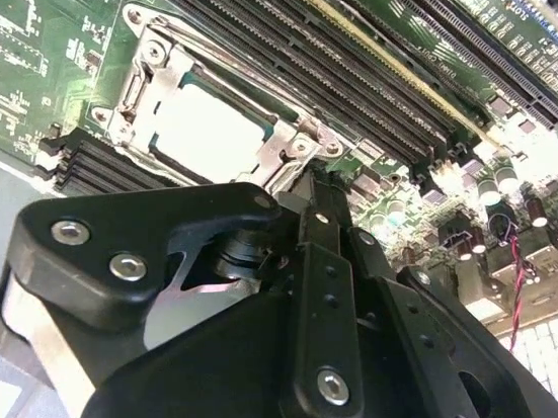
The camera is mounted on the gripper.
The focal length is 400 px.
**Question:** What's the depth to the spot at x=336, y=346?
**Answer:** roughly 70 mm

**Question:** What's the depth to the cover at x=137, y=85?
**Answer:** roughly 168 mm

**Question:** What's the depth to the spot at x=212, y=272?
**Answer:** roughly 111 mm

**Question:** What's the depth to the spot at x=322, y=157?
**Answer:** roughly 180 mm

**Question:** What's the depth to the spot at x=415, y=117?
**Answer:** roughly 158 mm

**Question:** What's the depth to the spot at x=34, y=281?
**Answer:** roughly 68 mm

